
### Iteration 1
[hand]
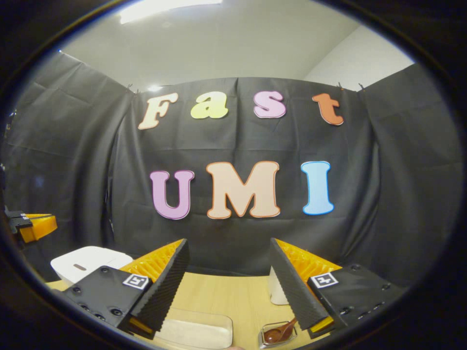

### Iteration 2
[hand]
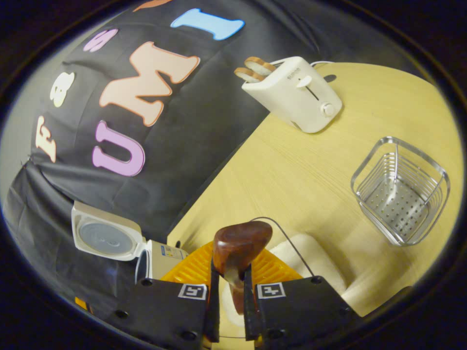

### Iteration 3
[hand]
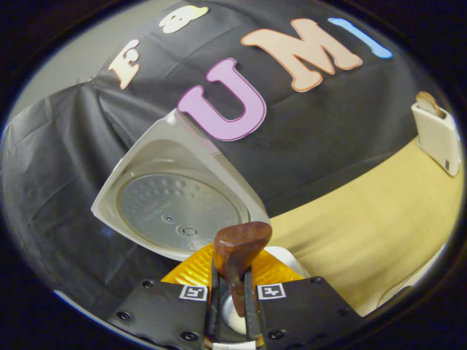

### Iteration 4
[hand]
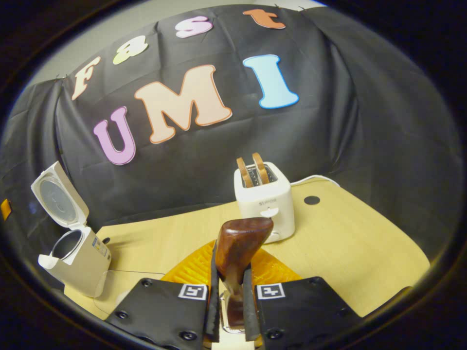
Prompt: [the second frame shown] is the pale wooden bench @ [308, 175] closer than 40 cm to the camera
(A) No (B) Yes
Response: B


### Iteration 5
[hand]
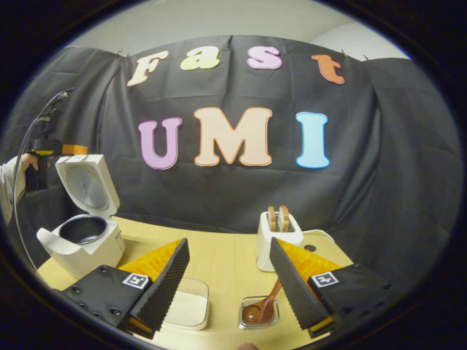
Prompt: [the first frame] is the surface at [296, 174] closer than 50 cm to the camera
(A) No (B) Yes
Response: A

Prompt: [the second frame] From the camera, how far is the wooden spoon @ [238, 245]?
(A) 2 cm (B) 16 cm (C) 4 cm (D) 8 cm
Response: D


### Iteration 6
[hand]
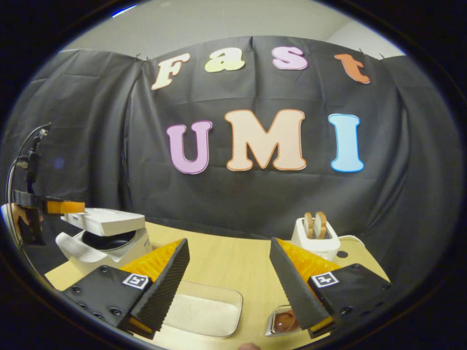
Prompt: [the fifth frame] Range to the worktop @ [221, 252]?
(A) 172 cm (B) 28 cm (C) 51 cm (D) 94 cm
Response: C

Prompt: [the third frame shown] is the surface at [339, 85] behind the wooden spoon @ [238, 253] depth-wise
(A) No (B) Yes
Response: B

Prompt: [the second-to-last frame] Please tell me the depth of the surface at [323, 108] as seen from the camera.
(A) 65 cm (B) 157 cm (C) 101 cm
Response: A

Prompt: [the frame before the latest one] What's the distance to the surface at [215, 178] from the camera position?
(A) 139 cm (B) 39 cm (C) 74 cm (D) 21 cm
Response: C

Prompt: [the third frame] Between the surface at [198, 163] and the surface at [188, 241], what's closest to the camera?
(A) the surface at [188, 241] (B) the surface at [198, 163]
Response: B

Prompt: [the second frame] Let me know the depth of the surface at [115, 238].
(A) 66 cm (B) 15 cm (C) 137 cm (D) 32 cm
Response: D

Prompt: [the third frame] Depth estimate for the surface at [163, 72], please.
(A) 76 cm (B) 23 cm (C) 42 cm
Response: C

